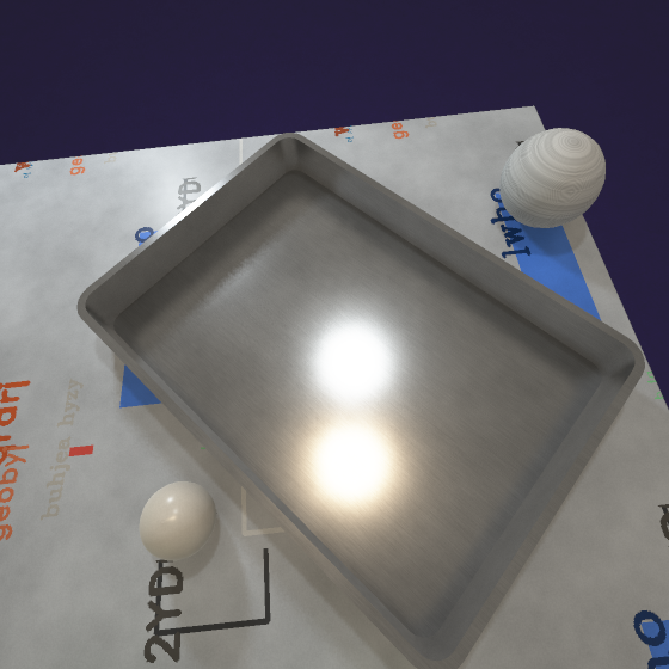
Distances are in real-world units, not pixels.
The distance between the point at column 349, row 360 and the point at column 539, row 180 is 17.2 cm.
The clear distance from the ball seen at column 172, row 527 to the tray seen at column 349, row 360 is 1.8 cm.
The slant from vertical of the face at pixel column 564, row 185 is 39 degrees.
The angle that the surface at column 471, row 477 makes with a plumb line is 90 degrees.
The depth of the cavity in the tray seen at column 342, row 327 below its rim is 3.3 cm.
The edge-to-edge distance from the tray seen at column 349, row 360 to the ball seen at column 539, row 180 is 5.0 cm.
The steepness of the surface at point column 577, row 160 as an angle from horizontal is 24 degrees.
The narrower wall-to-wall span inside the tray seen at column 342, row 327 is 19.6 cm.
